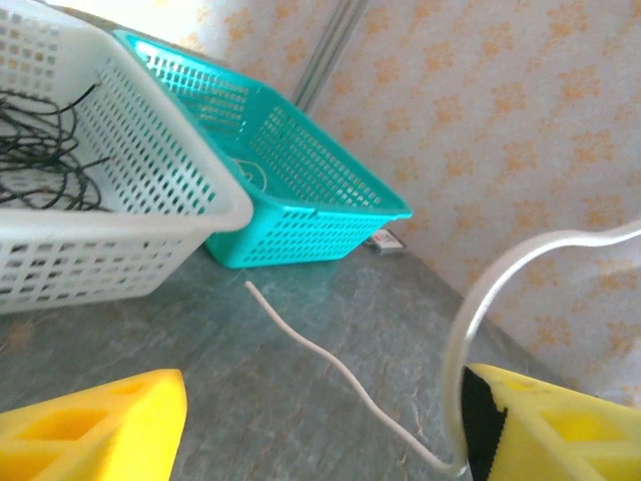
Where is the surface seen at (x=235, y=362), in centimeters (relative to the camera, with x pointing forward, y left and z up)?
(30.0, 6.1, -9.2)

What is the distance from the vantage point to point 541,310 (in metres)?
0.624

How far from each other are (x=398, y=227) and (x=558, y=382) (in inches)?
13.90

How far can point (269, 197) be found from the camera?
0.306m

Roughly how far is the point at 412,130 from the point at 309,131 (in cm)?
22.8

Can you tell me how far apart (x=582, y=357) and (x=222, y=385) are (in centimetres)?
57.9

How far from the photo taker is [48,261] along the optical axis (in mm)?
205

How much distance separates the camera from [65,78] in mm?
418

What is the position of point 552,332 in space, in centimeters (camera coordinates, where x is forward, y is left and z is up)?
(61.9, -37.5, -14.4)

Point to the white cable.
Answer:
[356, 385]

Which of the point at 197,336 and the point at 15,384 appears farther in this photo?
the point at 197,336

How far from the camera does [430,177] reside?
2.310 ft

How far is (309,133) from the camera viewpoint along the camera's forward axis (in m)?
0.582

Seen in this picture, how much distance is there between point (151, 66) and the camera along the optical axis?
503 millimetres

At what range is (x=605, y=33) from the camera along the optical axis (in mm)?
545

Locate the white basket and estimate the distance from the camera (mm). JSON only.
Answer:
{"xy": [121, 200], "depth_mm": 353}

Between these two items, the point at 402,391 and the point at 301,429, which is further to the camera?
the point at 402,391

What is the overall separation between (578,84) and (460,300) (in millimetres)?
359

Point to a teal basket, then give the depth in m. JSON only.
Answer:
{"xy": [301, 180], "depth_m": 0.578}

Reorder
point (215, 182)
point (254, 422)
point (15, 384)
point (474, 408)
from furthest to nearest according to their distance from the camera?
point (215, 182) → point (254, 422) → point (15, 384) → point (474, 408)
